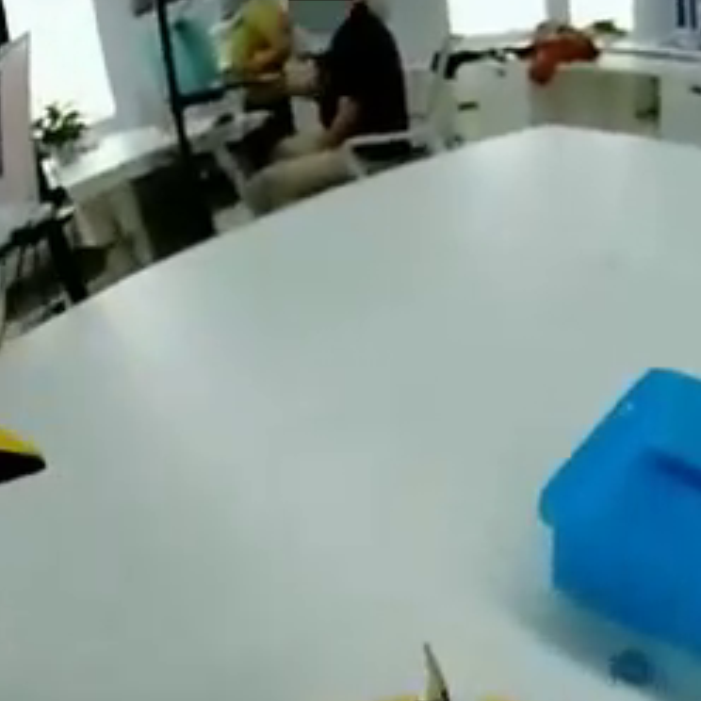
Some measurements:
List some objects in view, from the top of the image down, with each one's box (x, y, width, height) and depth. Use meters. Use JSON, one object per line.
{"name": "green potted plant", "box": [31, 102, 57, 59], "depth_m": 2.216}
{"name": "small blue round object", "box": [611, 650, 45, 37], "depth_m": 0.223}

